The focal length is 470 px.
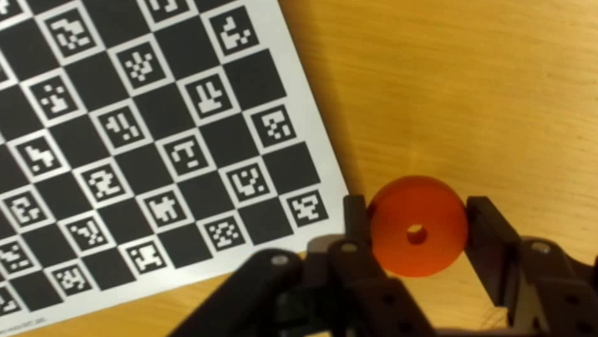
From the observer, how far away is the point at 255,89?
18.8 centimetres

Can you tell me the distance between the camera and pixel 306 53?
0.193 meters

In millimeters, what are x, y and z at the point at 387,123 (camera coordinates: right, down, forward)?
(38, -19, 199)

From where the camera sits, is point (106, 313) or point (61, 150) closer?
point (61, 150)

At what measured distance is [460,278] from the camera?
218 mm

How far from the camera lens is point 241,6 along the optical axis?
17.6 cm

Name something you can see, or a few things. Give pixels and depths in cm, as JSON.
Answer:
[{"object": "orange circle", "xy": [418, 208], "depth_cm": 15.7}, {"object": "checkered board", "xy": [116, 121], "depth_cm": 19.9}]

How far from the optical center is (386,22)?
0.607 feet

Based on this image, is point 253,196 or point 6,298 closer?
point 253,196

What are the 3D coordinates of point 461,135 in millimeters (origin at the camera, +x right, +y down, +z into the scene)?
(70, -14, 196)

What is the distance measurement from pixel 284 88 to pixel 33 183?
0.120m

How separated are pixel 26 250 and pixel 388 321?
0.201 m

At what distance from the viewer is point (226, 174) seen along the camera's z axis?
0.669ft

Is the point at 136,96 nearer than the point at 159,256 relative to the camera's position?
Yes

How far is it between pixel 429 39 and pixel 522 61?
39 mm

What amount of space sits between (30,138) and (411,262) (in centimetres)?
16.5

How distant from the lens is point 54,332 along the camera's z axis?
0.833 ft

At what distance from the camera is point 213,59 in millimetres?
185
